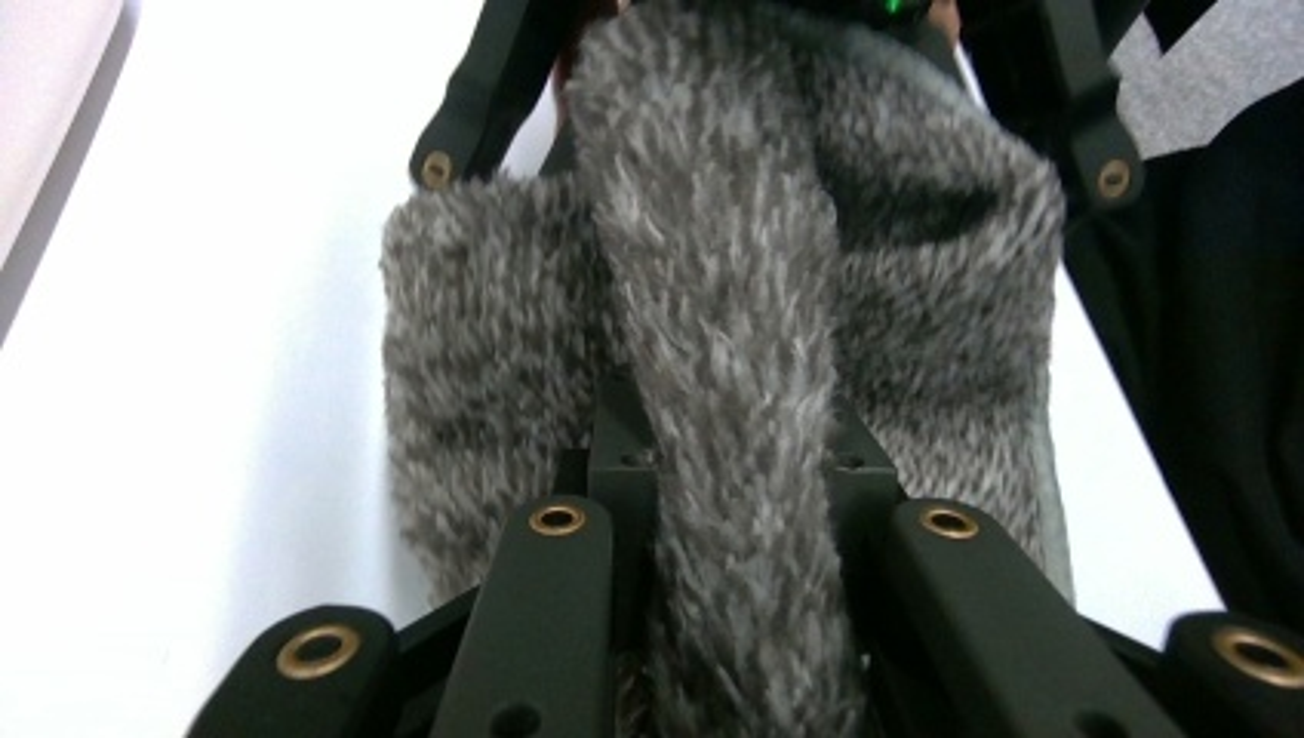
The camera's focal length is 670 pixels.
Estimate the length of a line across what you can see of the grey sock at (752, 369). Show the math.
Physical size ≈ 10.3 cm
Opposite edges: (385, 369), (1047, 369)
Apparent size = 1047 − 385 = 662 px
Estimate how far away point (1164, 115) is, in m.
1.11
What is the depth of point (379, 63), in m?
0.21
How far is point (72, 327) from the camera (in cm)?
16.4
